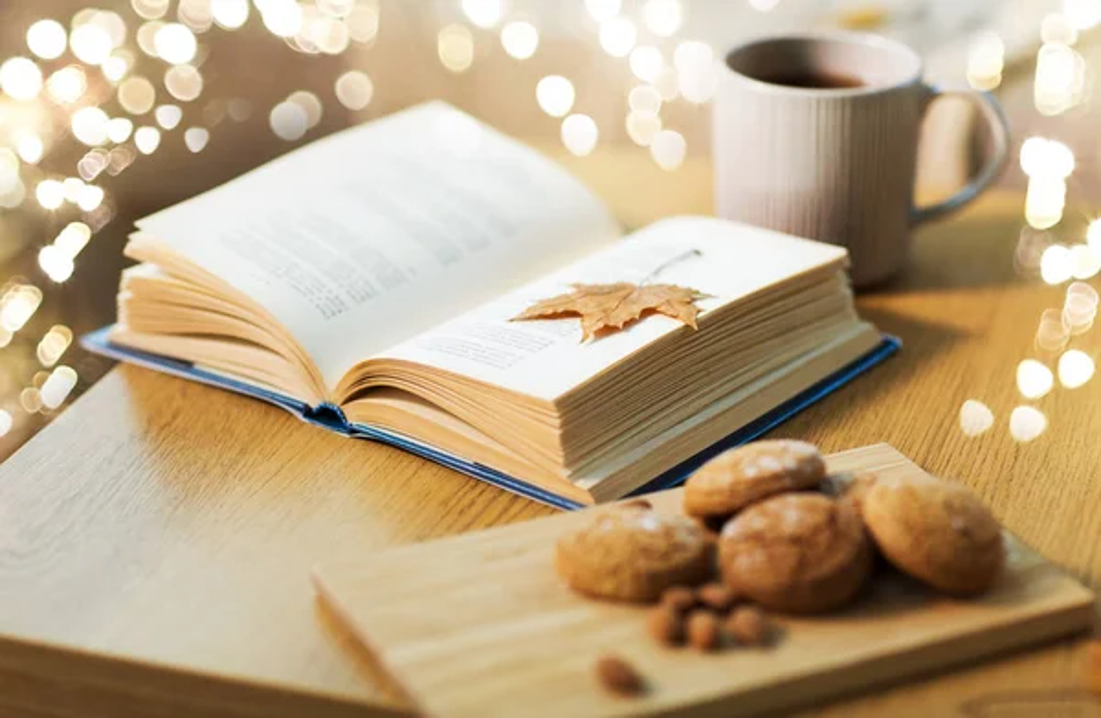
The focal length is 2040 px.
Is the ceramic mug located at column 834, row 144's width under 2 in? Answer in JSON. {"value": false}
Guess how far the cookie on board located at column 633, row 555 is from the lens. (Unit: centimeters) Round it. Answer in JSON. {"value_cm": 58}
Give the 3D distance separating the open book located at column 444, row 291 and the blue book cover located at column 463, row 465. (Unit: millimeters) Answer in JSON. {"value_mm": 98}
